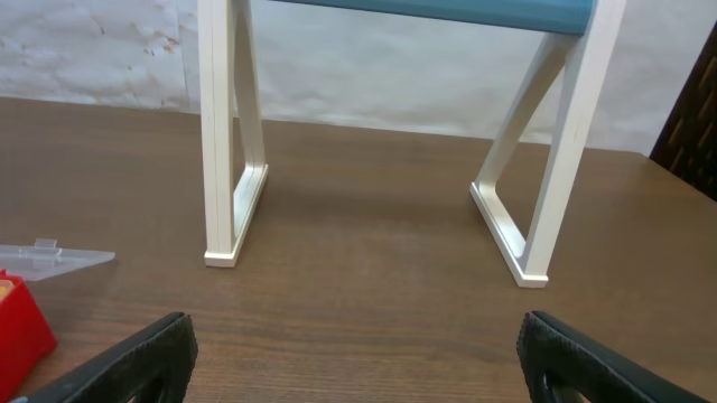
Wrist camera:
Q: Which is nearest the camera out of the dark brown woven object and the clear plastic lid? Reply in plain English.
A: Closer: the clear plastic lid
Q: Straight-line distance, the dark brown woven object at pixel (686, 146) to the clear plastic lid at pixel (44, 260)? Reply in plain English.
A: About 88.6 centimetres, straight-line.
